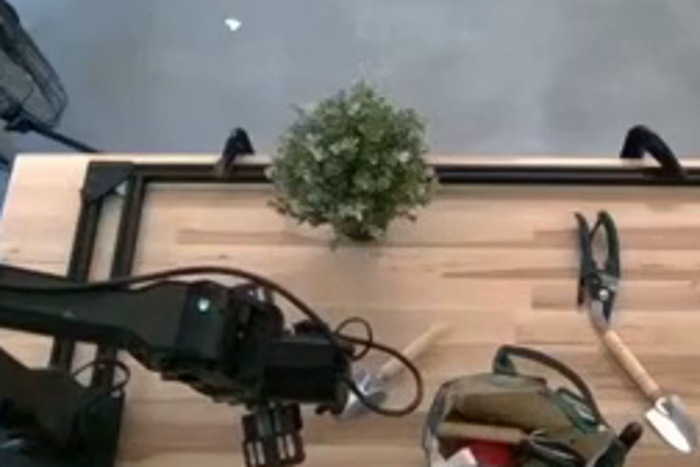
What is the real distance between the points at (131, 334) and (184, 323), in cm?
3.9
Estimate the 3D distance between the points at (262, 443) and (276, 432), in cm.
1.7
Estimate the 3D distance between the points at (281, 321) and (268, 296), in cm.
3.6
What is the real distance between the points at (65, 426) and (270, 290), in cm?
27.1
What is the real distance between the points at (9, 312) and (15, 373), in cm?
23.2
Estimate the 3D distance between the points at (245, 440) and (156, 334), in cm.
20.1
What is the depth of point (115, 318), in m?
0.669
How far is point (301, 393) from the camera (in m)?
0.733
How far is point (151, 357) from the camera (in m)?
0.671
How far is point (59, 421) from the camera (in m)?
0.912
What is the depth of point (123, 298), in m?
0.677
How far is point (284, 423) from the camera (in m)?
0.850
